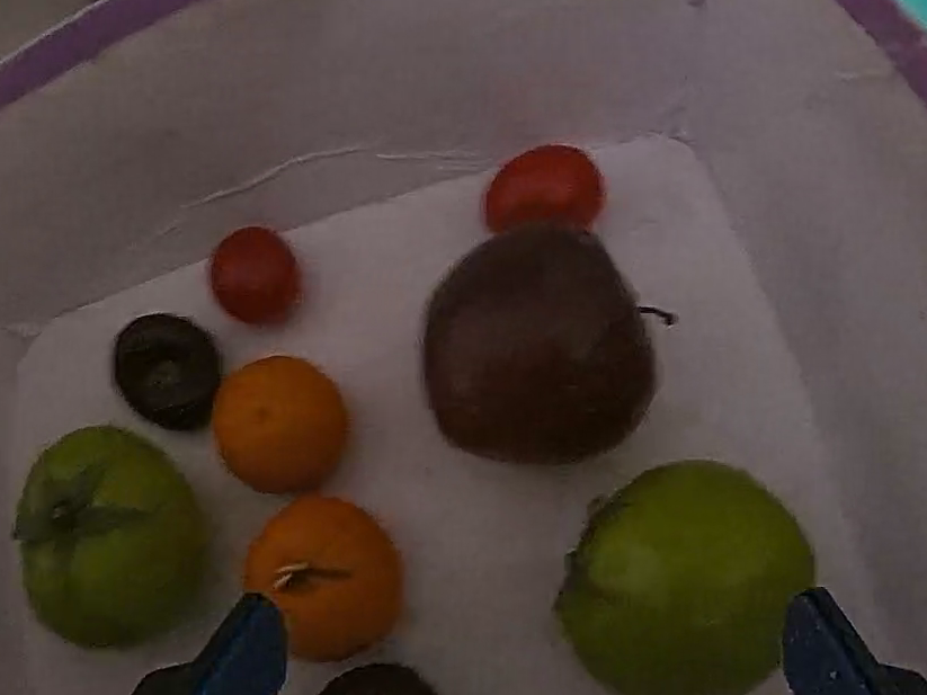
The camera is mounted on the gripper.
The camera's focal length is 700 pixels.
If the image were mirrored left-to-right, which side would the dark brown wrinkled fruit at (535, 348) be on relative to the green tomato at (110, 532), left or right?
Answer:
Left
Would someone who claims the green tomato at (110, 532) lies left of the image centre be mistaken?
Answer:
No
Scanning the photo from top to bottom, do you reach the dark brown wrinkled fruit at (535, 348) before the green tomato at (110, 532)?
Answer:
Yes
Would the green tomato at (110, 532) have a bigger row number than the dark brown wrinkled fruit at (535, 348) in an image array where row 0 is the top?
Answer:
Yes
